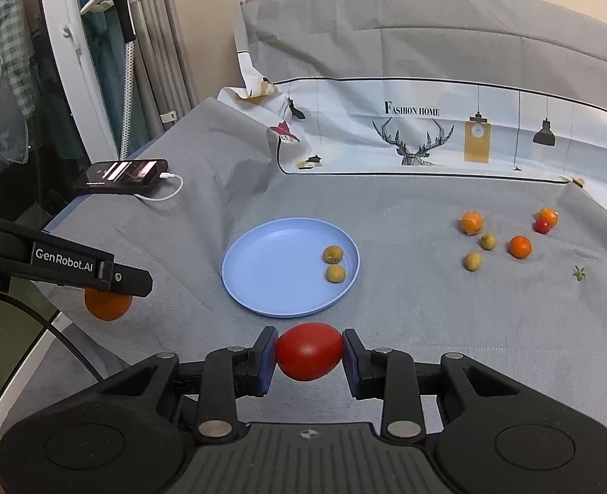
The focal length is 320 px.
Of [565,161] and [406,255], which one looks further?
[565,161]

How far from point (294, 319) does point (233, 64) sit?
934 mm

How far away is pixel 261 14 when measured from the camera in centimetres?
66.4

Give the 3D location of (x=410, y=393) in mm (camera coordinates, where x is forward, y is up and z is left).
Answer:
(69, -35, -26)

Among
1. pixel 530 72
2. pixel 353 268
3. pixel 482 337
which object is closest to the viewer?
pixel 482 337

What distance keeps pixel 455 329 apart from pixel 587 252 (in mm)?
332

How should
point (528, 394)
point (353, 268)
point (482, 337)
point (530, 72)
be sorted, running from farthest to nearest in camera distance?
point (530, 72), point (353, 268), point (482, 337), point (528, 394)

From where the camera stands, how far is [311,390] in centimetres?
33.5

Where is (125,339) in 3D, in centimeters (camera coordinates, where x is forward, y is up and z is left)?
(32.4, -10.5, 20.9)

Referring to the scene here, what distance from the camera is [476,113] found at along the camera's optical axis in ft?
1.957

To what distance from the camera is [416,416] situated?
59 mm

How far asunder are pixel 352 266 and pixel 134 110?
2.750 feet

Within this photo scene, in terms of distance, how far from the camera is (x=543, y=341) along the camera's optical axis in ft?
1.058

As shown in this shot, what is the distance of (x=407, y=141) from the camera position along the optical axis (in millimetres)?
698

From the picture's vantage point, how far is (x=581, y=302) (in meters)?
0.345

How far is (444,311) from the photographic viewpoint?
0.393 meters

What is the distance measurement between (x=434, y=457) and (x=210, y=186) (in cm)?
51.3

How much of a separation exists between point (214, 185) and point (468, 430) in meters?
0.517

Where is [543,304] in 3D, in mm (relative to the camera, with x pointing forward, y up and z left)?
(364, -79, -346)

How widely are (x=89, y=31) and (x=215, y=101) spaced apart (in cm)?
72.2

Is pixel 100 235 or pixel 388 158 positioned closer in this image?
pixel 100 235

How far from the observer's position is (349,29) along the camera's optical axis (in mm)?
611

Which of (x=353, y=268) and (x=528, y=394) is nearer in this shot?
(x=528, y=394)
